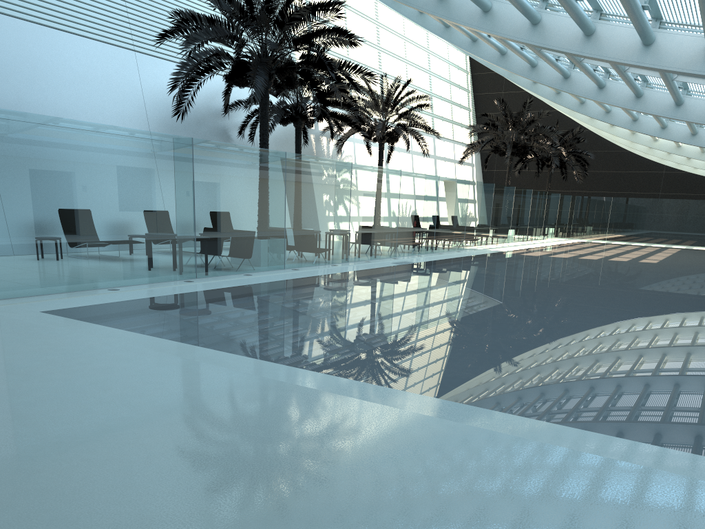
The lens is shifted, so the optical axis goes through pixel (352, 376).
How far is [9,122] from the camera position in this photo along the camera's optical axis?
849 cm

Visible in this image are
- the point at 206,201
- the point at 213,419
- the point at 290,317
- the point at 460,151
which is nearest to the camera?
the point at 213,419

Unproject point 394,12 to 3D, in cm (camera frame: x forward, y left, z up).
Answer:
(3194, -225, 1934)

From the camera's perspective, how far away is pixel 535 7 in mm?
10899

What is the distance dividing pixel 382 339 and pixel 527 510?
4.48 m

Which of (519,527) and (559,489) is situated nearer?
(519,527)

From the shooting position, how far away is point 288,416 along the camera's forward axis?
459 centimetres

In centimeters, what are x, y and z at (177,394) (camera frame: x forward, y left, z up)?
(499, 145, -15)

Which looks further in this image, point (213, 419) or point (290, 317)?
point (290, 317)

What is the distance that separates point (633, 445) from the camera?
4.40 m

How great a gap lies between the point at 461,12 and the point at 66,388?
10007 mm

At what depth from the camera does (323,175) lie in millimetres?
15023

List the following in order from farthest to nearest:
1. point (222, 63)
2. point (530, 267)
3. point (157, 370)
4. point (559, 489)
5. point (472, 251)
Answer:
point (472, 251) > point (530, 267) > point (222, 63) > point (157, 370) > point (559, 489)

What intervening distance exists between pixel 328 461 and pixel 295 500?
21.8 inches

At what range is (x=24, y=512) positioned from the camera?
306 cm

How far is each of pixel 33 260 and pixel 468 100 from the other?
37663 millimetres

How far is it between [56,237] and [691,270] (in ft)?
62.0

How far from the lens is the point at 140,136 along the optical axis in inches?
407

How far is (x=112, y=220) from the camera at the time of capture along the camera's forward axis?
33.4 feet

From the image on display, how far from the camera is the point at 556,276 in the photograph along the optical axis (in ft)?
52.3

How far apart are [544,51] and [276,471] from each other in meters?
13.2

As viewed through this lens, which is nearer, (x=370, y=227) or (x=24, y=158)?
(x=24, y=158)

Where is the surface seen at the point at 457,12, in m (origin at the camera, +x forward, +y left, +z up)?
(11.00, -1.92, 6.67)
